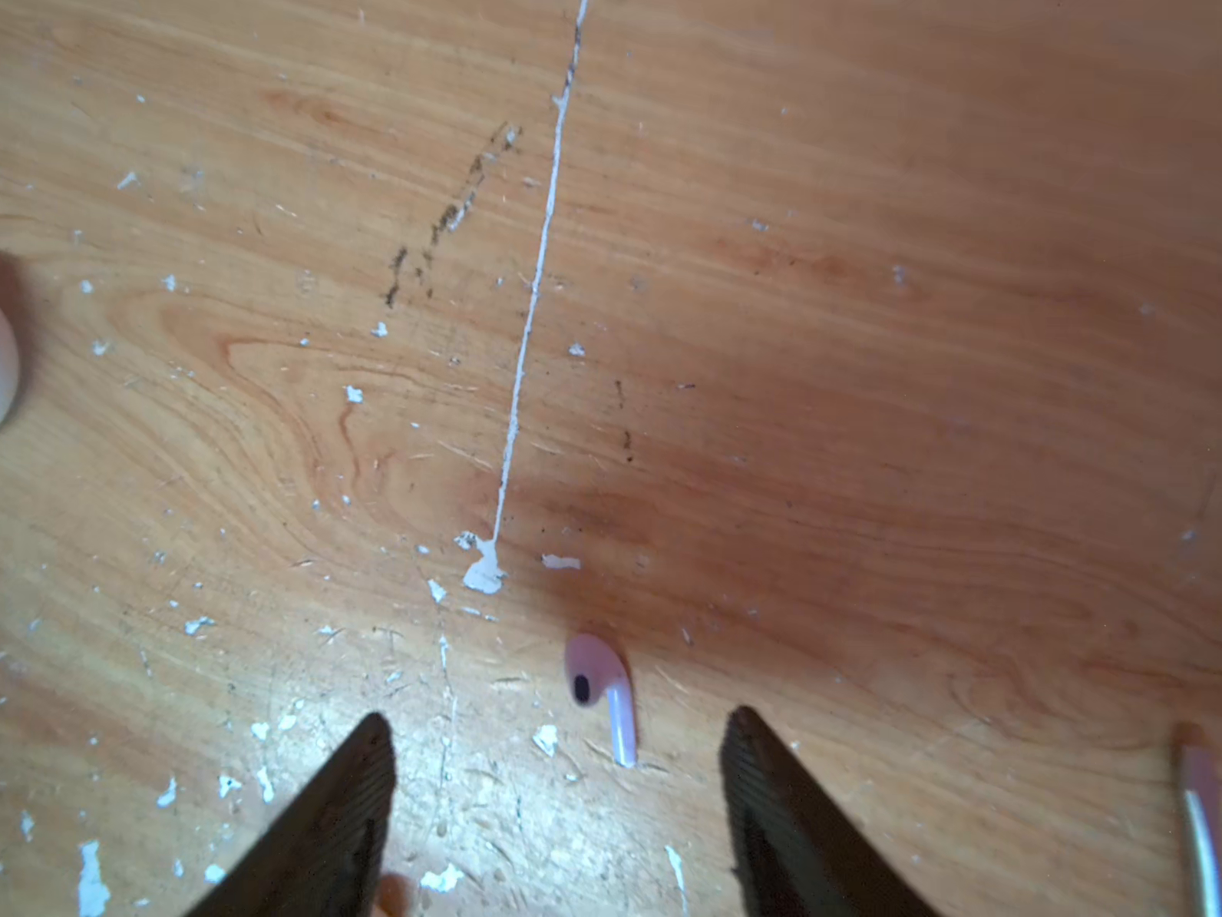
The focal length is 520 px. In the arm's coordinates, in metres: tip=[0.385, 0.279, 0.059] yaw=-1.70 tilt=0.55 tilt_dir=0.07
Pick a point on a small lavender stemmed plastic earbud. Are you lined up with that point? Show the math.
Small lavender stemmed plastic earbud: pixel (596, 669)
Going straight down, the gripper lands at: (572, 665)
Offset right in the picture ~ 0.006 m
Offset up in the picture ~ 0.000 m
Picture right, in the arm's axes = (cos(yaw), sin(yaw)) = (cos(-1.70), sin(-1.70)) = (-0.129, -0.992)
Picture up, in the arm's axes = (-sin(yaw), cos(yaw)) = (0.992, -0.129)
Move = offset right * picture right + offset up * picture up = 0.006 * (-0.129, -0.992) + 0.000 * (0.992, -0.129) = (-0.001, -0.006) m
New position = tip + move = (0.385, 0.279) + (-0.001, -0.006) = (0.384, 0.273) m
Distance to move = sqrt((-0.001)**2 + (-0.006)**2) = 0.006 m
Lined up (within 0.02 m)? 0.006 < 0.02, so yes
